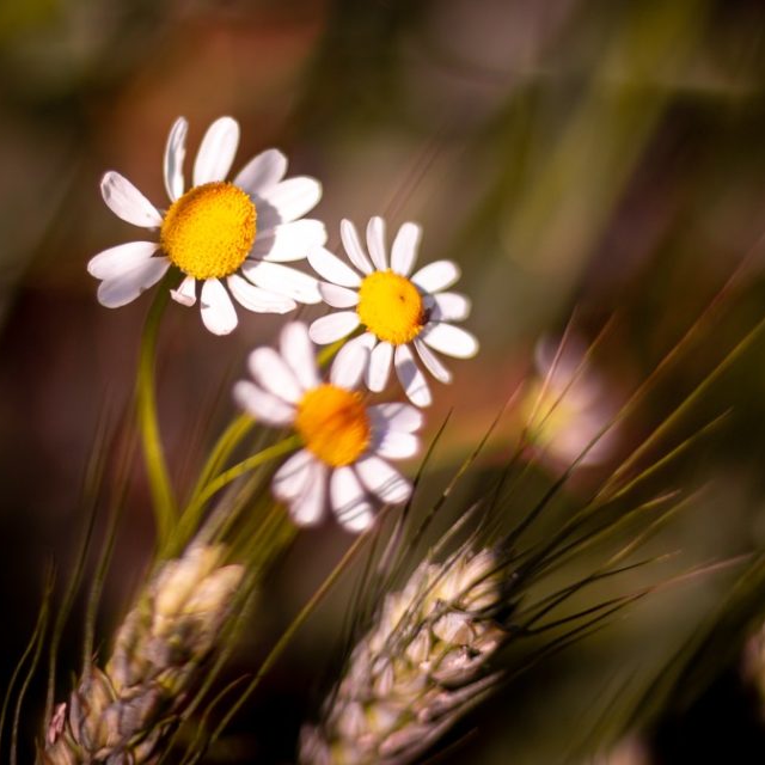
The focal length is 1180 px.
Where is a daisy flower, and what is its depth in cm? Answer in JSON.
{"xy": [215, 232], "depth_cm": 10.9}
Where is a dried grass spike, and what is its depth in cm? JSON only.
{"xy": [415, 665], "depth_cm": 10.7}
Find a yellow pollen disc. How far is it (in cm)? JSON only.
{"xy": [209, 231], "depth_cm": 10.9}
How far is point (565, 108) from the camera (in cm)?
14.4
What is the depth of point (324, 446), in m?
0.11
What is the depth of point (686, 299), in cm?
14.4
